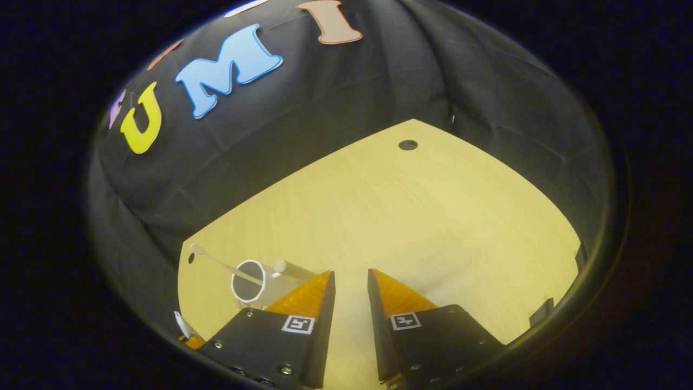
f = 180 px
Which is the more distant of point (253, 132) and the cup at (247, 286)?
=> Point (253, 132)
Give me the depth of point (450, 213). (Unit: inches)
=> Approximately 11.1 in
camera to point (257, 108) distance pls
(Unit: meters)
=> Approximately 0.411 m
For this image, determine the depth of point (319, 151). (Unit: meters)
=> Approximately 0.582 m
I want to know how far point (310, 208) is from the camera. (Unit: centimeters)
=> Approximately 41.8 cm
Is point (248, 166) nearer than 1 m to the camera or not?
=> Yes
